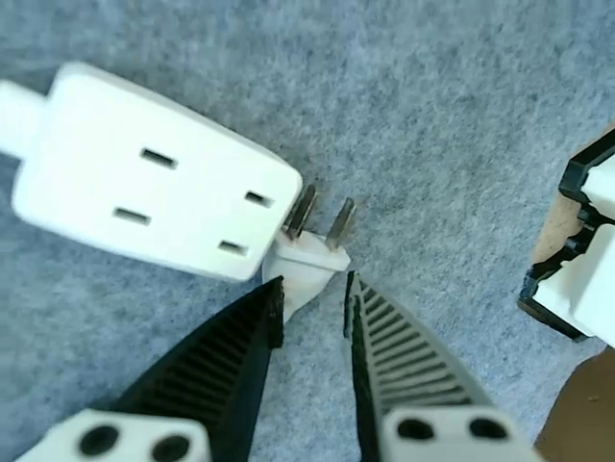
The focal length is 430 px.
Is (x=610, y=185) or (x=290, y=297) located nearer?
(x=290, y=297)

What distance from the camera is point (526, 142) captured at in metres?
0.152

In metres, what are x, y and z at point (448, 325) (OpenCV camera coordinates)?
(0.059, 0.039, 0.182)

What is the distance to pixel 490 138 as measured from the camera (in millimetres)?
144

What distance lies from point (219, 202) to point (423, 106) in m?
0.070

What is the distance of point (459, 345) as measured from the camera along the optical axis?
0.193m

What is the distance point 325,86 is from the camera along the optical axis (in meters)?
0.109

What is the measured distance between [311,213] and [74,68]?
69mm

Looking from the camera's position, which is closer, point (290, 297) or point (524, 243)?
point (290, 297)

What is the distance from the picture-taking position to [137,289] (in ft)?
0.368

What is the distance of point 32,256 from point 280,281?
0.060 meters

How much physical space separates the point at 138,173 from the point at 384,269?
0.094 meters

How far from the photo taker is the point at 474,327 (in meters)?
0.192

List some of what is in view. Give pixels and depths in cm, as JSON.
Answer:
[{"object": "small white two-prong plug", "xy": [306, 271], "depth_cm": 12.5}]

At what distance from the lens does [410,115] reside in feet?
0.411

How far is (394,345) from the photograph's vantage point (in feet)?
0.324

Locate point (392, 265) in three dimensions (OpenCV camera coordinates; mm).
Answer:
(30, 12, 150)

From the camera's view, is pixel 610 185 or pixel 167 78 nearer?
pixel 167 78
